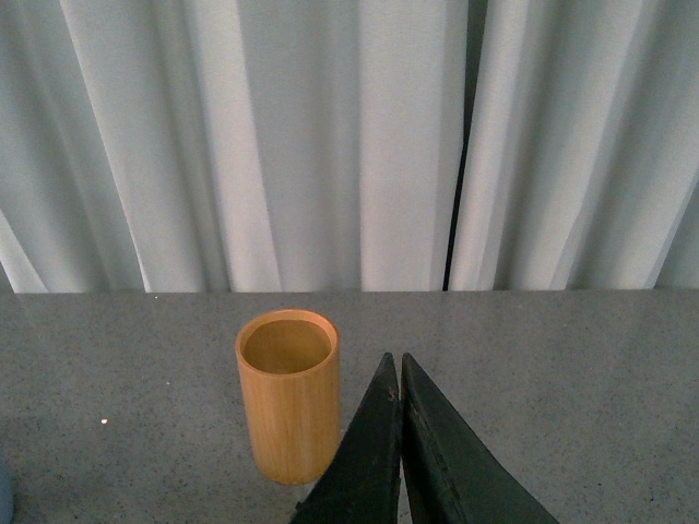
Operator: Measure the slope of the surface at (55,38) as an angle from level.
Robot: 83°.
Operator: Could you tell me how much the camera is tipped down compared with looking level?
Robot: 29°.
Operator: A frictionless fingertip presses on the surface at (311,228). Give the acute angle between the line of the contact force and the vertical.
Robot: 86°.
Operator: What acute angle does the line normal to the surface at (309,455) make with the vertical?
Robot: 88°.
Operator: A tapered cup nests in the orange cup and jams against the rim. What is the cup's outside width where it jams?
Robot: 7 cm.
